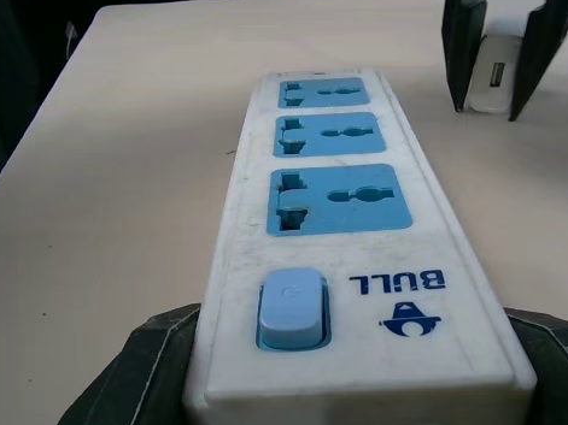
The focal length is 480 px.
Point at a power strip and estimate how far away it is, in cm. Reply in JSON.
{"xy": [358, 352], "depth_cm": 7.4}
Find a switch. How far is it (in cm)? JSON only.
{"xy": [292, 310], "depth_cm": 7.6}
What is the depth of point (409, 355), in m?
0.072
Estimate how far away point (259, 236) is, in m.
0.101
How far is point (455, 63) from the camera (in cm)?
21.8
